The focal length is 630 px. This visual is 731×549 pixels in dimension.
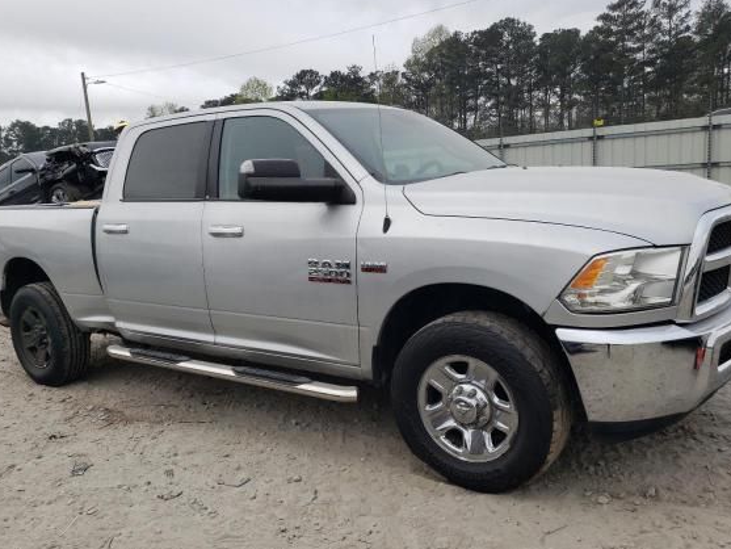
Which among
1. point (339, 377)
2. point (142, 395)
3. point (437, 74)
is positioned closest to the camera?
point (339, 377)

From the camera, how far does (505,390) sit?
2.79 m

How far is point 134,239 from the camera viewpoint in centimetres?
405

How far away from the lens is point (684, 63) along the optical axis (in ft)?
129

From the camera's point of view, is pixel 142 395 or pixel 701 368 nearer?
pixel 701 368

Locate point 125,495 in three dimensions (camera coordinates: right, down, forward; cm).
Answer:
(-122, 112, 318)

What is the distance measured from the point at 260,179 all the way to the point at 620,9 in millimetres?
45531

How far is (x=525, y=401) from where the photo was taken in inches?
107

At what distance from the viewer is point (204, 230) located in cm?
370

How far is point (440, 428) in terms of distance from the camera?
3.00 metres

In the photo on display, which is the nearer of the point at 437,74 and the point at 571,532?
the point at 571,532

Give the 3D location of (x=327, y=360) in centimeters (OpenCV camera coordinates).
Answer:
(-20, 46, 337)

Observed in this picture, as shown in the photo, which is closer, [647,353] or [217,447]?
[647,353]

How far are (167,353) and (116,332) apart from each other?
68 centimetres

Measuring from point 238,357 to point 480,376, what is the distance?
1.60 metres

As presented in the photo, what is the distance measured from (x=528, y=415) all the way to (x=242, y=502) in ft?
4.72

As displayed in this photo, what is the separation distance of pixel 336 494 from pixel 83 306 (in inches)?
102

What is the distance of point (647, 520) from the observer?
2.69m

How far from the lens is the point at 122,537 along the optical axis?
2.80m

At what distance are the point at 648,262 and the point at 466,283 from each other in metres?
0.74

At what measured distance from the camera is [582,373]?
259cm

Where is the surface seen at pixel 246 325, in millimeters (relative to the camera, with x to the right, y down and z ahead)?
(-691, 293, 3637)

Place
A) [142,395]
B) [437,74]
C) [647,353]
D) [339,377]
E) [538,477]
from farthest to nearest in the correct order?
[437,74] → [142,395] → [339,377] → [538,477] → [647,353]
